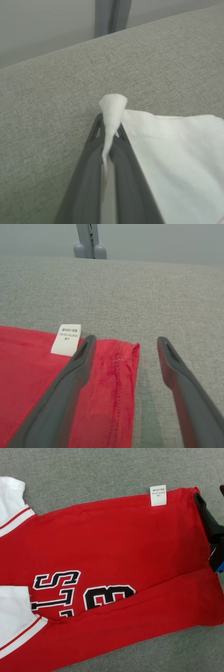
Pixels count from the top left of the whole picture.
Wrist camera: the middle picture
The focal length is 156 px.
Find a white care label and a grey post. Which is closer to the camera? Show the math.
White care label: at (66, 340), depth ≈ 15.0 cm
Grey post: at (87, 238), depth ≈ 50.0 cm
Compare the depths: 15.0 < 50.0
Closer: white care label
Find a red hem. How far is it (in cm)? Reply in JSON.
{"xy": [119, 368], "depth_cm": 14.0}
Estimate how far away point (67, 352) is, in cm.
14.6
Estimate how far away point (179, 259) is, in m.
0.534
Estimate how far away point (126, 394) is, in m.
0.129
